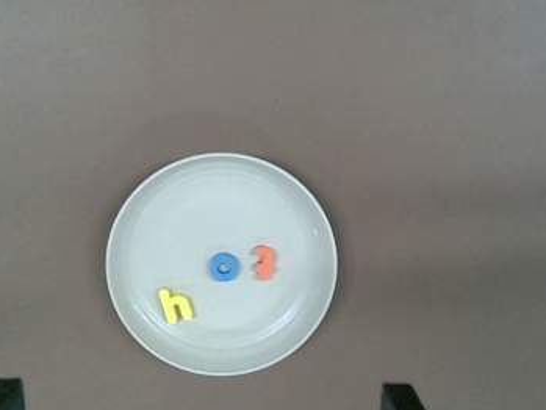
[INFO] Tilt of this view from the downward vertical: 12 degrees
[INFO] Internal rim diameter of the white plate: 7.4 in
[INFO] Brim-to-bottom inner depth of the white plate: 0.8 in
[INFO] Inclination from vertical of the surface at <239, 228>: 89 degrees
